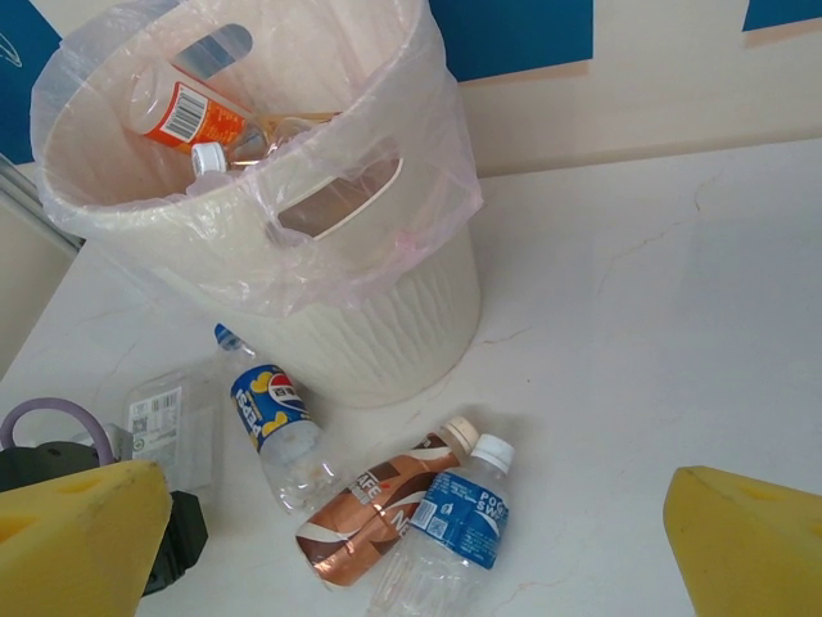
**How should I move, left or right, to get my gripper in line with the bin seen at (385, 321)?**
left

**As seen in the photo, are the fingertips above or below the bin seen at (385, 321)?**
below

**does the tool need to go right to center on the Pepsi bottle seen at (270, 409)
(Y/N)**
N

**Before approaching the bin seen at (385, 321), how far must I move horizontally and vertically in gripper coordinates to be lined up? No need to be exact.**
left 0.02 meters, down 0.10 meters

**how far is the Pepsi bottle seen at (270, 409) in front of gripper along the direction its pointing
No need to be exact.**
0.29 meters

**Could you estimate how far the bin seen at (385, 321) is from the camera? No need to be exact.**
0.36 meters

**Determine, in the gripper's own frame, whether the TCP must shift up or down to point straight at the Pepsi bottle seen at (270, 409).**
down

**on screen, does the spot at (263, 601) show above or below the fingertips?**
below

